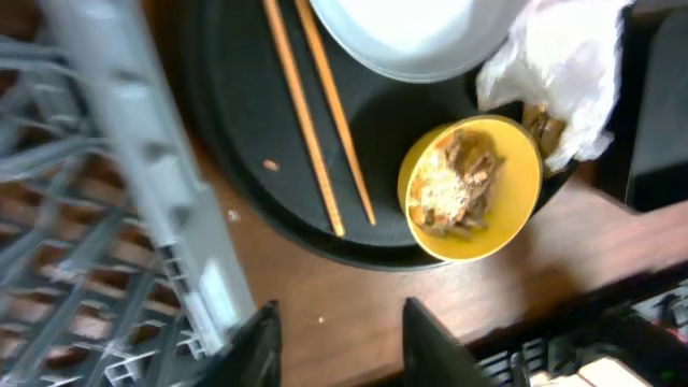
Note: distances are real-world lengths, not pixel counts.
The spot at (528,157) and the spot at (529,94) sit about 2.1in from each other.
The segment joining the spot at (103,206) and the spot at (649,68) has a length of 17.6in.
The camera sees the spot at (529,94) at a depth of 11.4in.
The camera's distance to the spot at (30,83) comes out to 8.3in.
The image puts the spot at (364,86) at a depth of 10.8in.
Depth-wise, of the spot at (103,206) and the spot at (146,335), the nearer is the spot at (103,206).
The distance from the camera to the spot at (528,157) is 11.3in.
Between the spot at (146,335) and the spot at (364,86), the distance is 10.9in.
